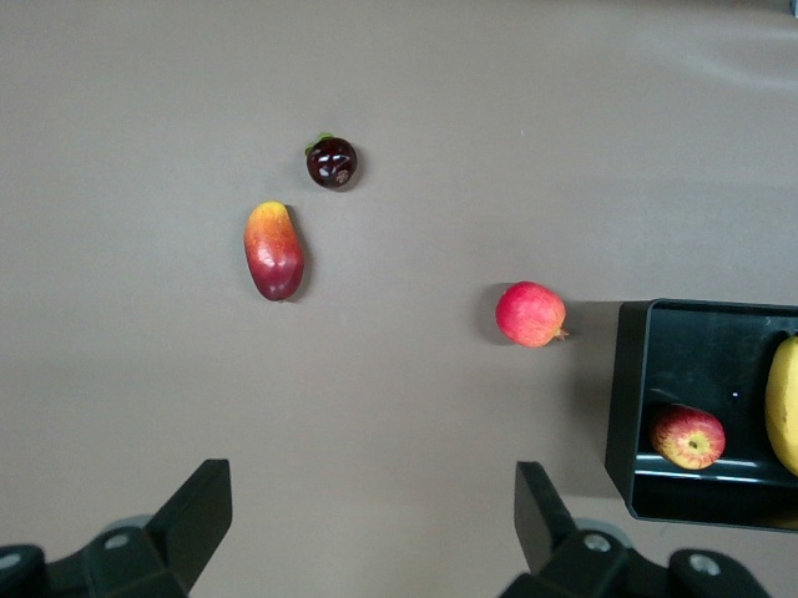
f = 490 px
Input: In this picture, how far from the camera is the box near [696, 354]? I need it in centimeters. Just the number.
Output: 60.1
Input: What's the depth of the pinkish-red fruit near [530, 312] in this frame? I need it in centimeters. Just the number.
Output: 54.4
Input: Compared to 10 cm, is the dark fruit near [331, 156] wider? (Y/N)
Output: N
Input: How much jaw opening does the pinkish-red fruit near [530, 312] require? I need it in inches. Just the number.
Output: 3.1
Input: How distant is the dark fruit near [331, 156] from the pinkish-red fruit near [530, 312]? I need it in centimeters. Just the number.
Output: 29.3
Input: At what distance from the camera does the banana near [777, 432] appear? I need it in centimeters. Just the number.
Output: 56.7
